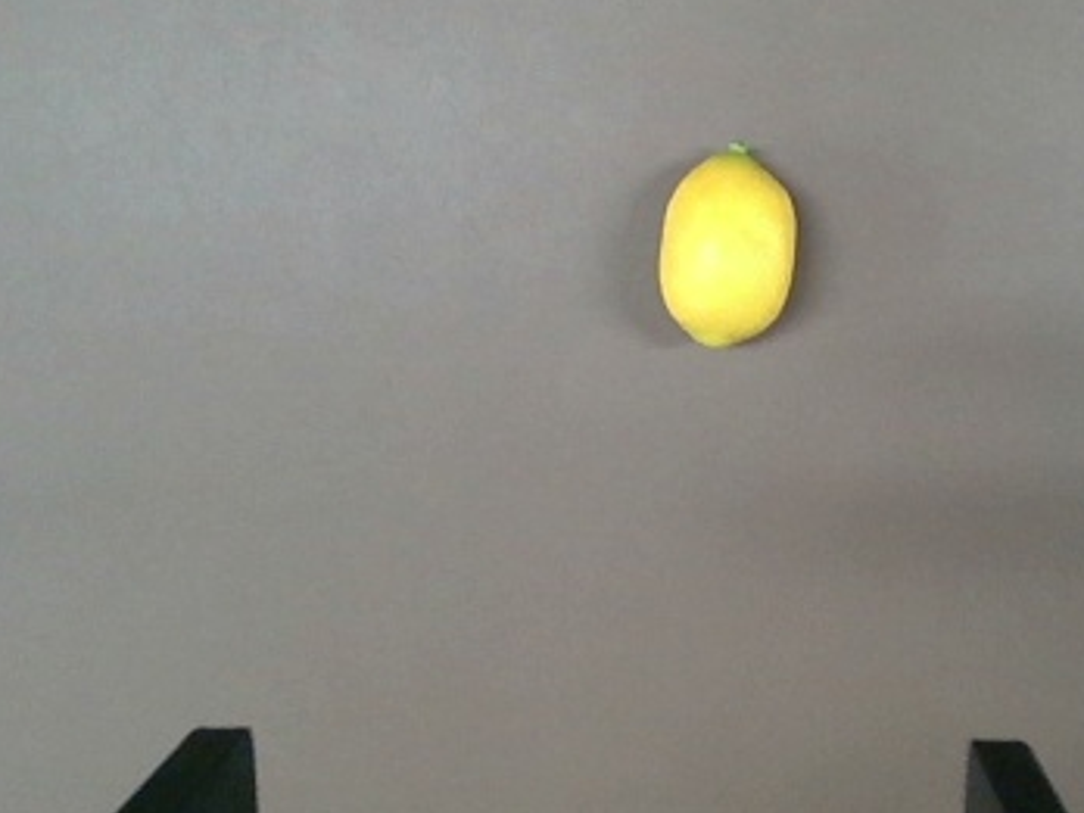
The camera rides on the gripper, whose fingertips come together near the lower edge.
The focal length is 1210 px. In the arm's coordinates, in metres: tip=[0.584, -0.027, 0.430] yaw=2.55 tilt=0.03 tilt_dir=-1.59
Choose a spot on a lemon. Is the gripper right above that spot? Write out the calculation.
Lemon: pixel (730, 219)
Going straight down, the gripper lands at: (682, 411)
Offset right in the picture ≈ 0.024 m
Offset up in the picture ≈ 0.092 m
Picture right, in the arm's axes = (cos(yaw), sin(yaw)) = (cos(2.55), sin(2.55)) = (-0.830, 0.558)
Picture up, in the arm's axes = (-sin(yaw), cos(yaw)) = (-0.558, -0.830)
Move = offset right × picture right + offset up × picture up = 0.024 × (-0.830, 0.558) + 0.092 × (-0.558, -0.830) = (-0.071, -0.063) m
New position = tip + move = (0.584, -0.027) + (-0.071, -0.063) = (0.513, -0.090) m
Length of the move = √((-0.071)² + (-0.063)²) = 0.095 m
Lined up (within 0.02 m)? 0.095 ≥ 0.02, so no
